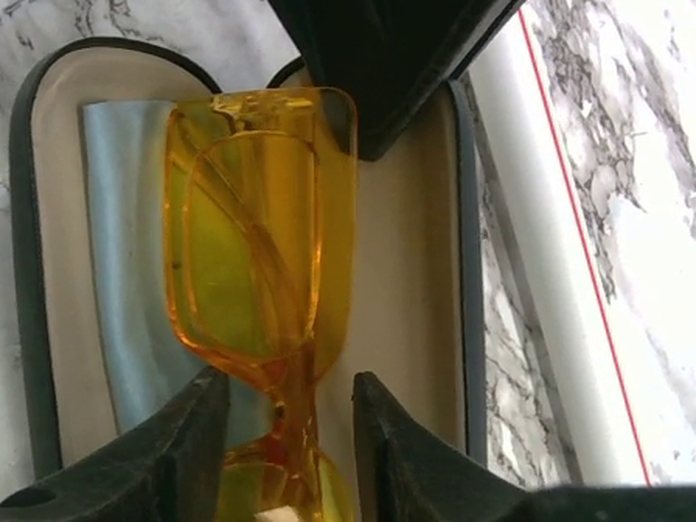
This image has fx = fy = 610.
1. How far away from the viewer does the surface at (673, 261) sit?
0.306 m.
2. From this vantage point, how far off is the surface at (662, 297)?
0.297 m, roughly.
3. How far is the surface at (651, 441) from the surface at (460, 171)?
About 0.214 m.
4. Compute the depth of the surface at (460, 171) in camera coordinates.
I'd say 0.130 m.
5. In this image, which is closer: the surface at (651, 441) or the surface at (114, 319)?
The surface at (114, 319), by the look of it.
